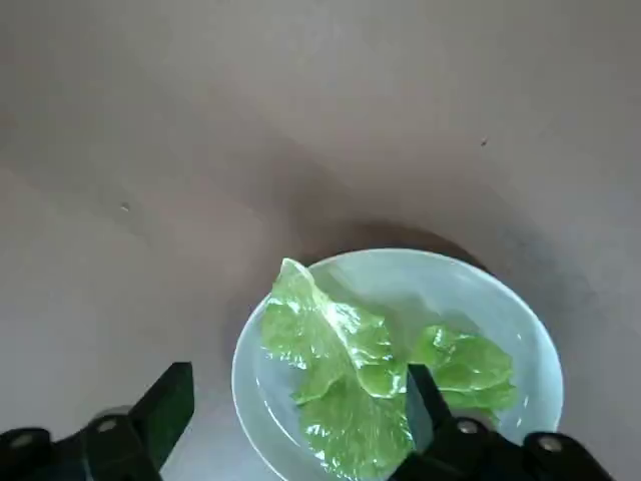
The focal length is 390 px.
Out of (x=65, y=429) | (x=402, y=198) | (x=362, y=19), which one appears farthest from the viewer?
(x=65, y=429)

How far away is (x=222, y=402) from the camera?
0.262m

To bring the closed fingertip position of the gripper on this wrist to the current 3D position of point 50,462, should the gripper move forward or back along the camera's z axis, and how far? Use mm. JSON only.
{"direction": "back", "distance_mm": 63}

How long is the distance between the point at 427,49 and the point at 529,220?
3.91 inches

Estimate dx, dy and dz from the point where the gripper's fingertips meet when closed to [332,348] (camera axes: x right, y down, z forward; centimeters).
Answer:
(1.4, 0.7, 6.2)

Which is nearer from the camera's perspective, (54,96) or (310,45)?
(310,45)

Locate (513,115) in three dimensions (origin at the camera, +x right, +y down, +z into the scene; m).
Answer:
(0.091, -0.062, 0.184)

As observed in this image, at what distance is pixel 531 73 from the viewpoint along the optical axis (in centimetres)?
17.8

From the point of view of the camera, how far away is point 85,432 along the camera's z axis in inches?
3.79

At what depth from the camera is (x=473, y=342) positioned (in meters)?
0.209

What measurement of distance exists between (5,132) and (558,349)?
13.31 inches

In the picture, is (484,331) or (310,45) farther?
(484,331)

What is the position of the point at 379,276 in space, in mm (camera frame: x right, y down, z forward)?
(30, 16, 203)

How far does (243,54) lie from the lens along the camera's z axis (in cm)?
19.0

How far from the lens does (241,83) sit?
7.68 inches

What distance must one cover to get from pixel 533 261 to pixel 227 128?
17.6cm

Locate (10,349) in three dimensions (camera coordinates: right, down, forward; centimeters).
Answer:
(-21.9, 7.3, 27.1)

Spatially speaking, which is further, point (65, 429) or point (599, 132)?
point (65, 429)

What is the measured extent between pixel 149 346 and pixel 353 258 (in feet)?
0.500

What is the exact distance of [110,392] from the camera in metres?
0.272

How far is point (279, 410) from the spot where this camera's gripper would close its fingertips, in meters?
0.107

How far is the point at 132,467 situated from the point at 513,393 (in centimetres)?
20.3

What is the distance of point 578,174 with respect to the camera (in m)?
0.189

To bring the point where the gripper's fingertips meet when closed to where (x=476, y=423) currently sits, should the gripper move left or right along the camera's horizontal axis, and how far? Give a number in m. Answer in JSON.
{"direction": "right", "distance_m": 0.047}

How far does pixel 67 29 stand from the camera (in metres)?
0.197

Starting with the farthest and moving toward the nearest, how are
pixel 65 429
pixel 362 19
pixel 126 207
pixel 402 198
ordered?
1. pixel 65 429
2. pixel 126 207
3. pixel 402 198
4. pixel 362 19

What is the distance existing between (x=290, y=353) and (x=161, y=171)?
0.126 meters
